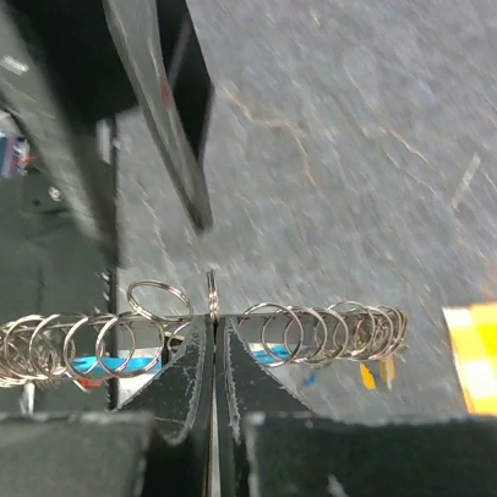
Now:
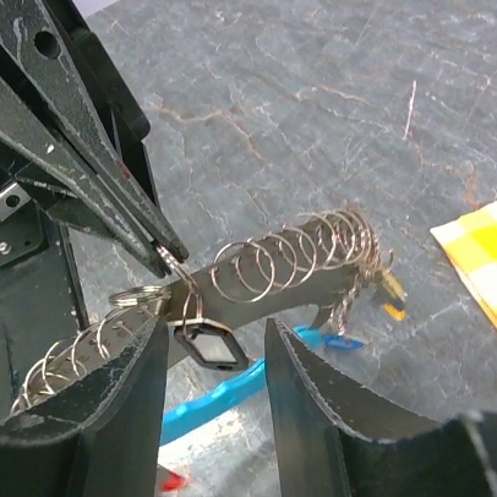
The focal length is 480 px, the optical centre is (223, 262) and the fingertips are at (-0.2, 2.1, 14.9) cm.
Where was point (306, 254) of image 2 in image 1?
[337, 341]
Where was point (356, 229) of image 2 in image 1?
[395, 333]
